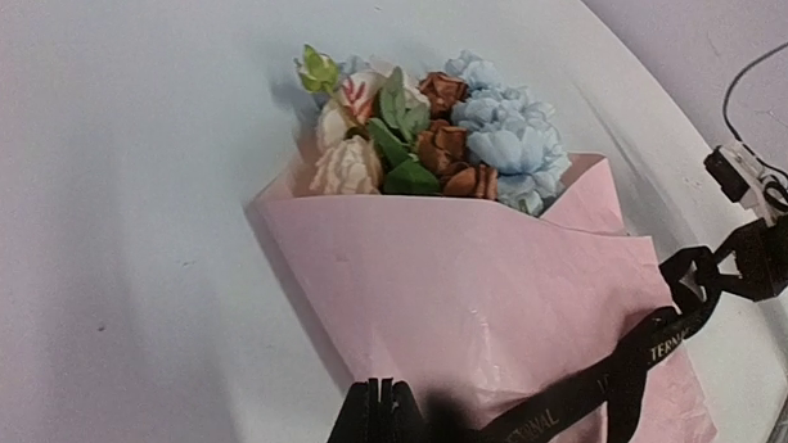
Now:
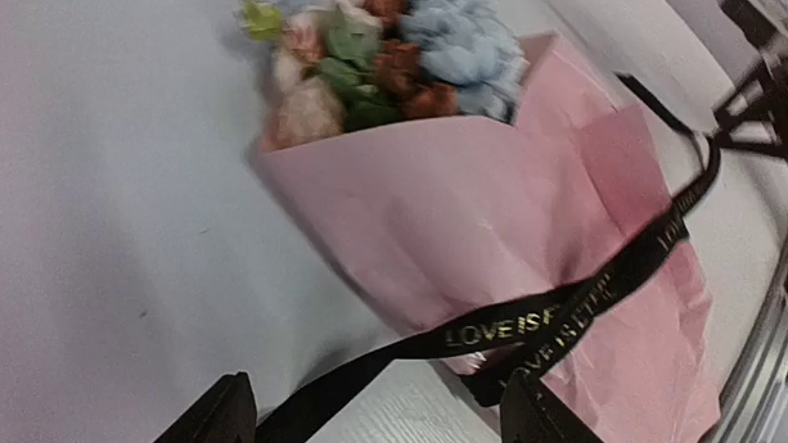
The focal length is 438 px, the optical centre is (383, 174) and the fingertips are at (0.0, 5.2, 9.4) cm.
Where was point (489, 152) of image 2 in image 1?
[513, 243]
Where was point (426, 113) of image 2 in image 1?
[461, 192]
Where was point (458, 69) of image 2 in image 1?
[504, 155]
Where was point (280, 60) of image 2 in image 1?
[328, 114]
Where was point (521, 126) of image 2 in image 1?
[553, 223]
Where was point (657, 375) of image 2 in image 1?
out of view
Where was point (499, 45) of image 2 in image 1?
[548, 146]
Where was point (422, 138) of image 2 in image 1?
[448, 216]
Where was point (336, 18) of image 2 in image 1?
[392, 84]
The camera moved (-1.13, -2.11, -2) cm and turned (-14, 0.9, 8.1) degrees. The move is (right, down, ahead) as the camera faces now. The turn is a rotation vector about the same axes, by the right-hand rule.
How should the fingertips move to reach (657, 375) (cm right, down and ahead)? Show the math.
Match in image 1: out of view, so can't triangulate
Depth by eye ≈ 24.5 cm
Right of the camera ≈ 19.3 cm
Down from the camera ≈ 14.2 cm
From the fingertips = (right, down, depth) − fingertips = (19.3, 14.2, 24.5) − (0.0, 5.2, 9.4) = (19.3, 9.0, 15.1) cm
If I closed now, would that point be between the fingertips? no
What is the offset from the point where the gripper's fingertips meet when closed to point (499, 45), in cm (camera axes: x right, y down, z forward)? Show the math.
Match in image 1: (548, 146)
Lens distortion: too large to triangulate
Depth by eye ≈ 26.4 cm
Right of the camera ≈ 7.4 cm
Down from the camera ≈ -8.2 cm
From the fingertips = (right, down, depth) − fingertips = (7.4, -8.2, 26.4) − (0.0, 5.2, 9.4) = (7.4, -13.4, 17.0) cm
If I closed now, would that point be between the fingertips? no
